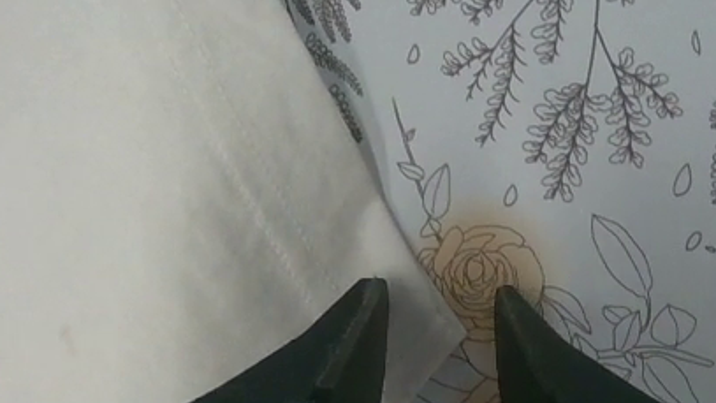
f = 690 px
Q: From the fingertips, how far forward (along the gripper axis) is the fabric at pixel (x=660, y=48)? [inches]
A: 1.5 inches
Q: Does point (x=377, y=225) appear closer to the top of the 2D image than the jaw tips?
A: Yes
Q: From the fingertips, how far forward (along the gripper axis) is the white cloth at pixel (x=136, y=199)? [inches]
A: 0.4 inches
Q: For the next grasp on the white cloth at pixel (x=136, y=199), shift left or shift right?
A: Left
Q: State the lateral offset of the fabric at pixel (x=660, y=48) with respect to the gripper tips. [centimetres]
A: Right by 4.8 centimetres
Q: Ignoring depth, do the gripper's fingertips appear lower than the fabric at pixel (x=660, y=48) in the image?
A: Yes
